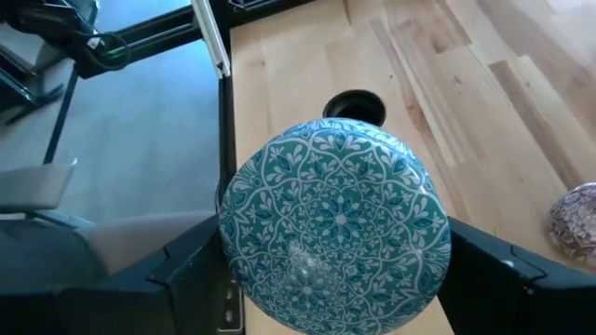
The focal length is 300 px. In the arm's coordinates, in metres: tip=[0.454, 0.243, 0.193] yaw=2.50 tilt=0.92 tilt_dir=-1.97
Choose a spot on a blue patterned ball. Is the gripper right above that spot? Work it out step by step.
Blue patterned ball: at (337, 223)
Going straight down, the gripper lands at: (332, 218)
Gap right in the picture ~ 0.008 m
Gap up in the picture ~ -0.013 m
Picture right, in the arm's axes = (cos(yaw), sin(yaw)) = (cos(2.50), sin(2.50)) = (-0.801, 0.598)
Picture up, in the arm's axes = (-sin(yaw), cos(yaw)) = (-0.598, -0.801)
Move = gap right * picture right + gap up * picture up = 0.008 * (-0.801, 0.598) + (-0.013) * (-0.598, -0.801) = (0.001, 0.015) m
New position = tip + move = (0.454, 0.243) + (0.001, 0.015) = (0.455, 0.258) m
Length of the move = sqrt(0.001**2 + 0.015**2) = 0.015 m
Lined up (within 0.02 m)? 0.015 < 0.02, so yes
